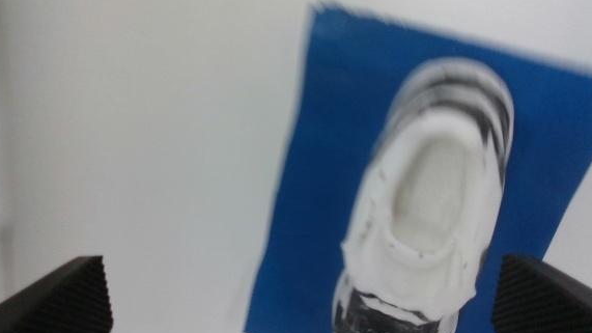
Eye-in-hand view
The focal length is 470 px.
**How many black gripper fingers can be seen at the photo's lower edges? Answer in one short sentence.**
There are two black gripper fingers.

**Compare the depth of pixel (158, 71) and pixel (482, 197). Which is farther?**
pixel (158, 71)

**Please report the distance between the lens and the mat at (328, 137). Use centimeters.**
about 23.8 cm

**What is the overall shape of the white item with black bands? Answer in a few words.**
Long and rounded

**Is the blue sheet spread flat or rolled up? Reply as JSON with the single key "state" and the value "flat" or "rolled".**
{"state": "flat"}

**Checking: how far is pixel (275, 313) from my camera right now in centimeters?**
about 28.6 cm

